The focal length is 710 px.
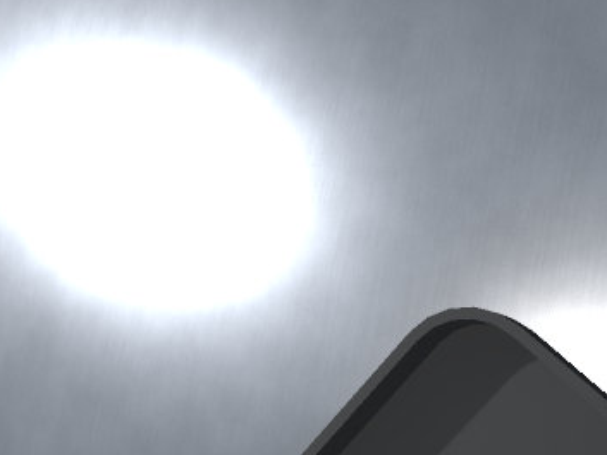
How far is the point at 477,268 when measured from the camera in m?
0.293

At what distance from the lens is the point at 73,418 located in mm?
368

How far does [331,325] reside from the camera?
316mm

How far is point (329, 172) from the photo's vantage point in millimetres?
330

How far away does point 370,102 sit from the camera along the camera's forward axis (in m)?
0.327
